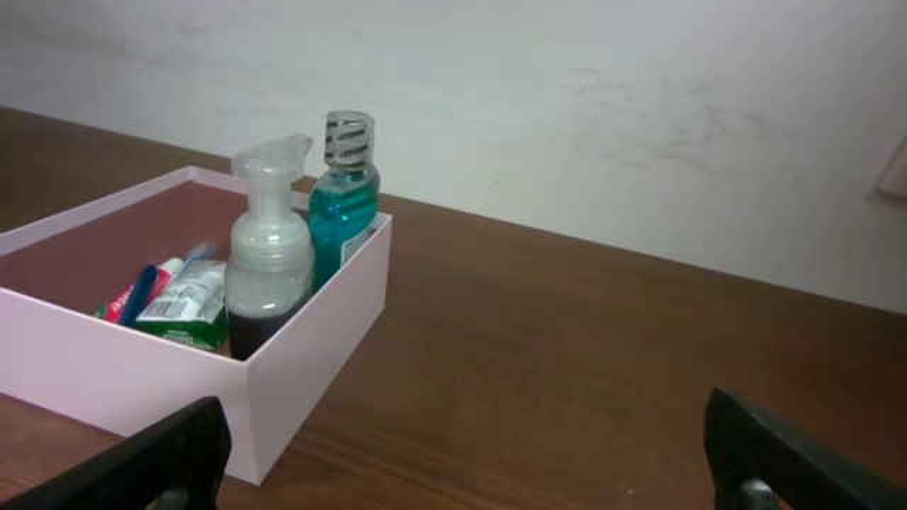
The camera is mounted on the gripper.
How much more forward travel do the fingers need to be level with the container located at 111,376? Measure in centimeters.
11.7

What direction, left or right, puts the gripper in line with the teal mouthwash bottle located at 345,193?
left

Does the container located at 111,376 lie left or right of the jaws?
left

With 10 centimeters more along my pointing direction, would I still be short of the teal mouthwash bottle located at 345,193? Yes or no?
yes

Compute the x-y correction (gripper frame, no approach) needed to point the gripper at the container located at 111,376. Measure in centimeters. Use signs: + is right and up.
-17.8, -8.6

